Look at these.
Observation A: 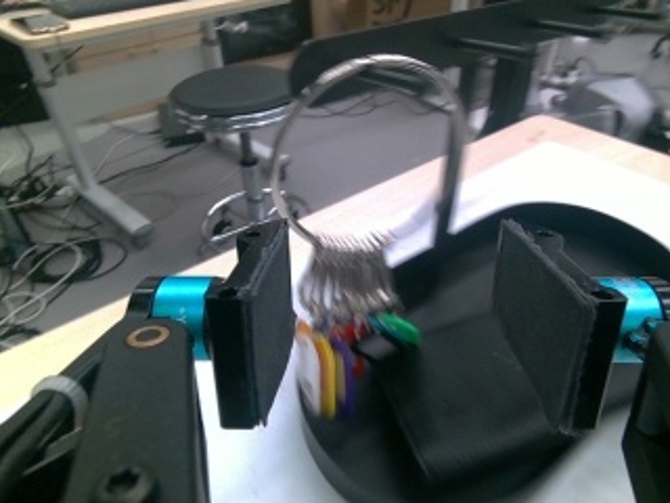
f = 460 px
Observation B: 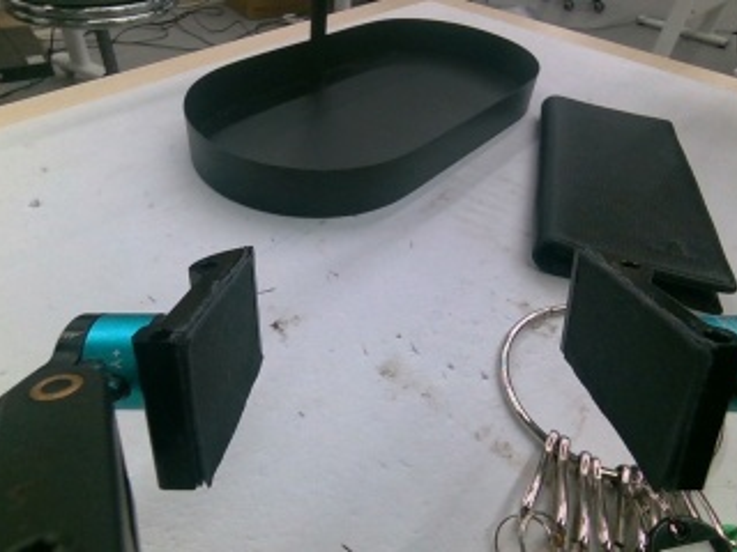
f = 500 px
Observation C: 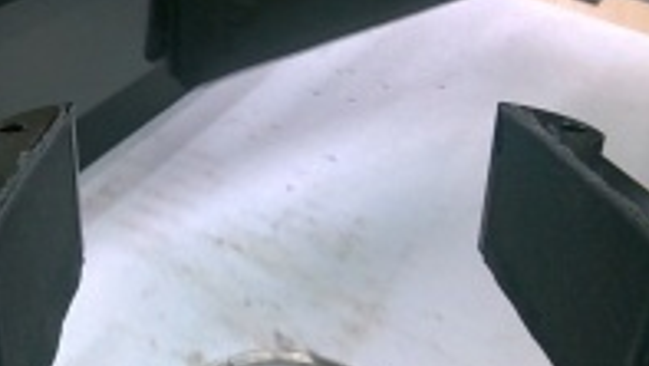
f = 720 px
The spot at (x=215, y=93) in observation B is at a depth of 0.3m.
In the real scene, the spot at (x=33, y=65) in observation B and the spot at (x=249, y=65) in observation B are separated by 1.9m, point to point.
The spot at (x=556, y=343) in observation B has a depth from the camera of 0.2m.
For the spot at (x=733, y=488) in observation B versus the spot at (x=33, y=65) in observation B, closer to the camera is the spot at (x=733, y=488) in observation B.
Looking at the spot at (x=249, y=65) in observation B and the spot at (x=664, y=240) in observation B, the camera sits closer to the spot at (x=664, y=240) in observation B.
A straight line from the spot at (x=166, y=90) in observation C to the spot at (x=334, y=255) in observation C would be 0.1m long.
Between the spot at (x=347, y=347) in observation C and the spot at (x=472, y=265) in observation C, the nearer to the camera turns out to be the spot at (x=347, y=347) in observation C.
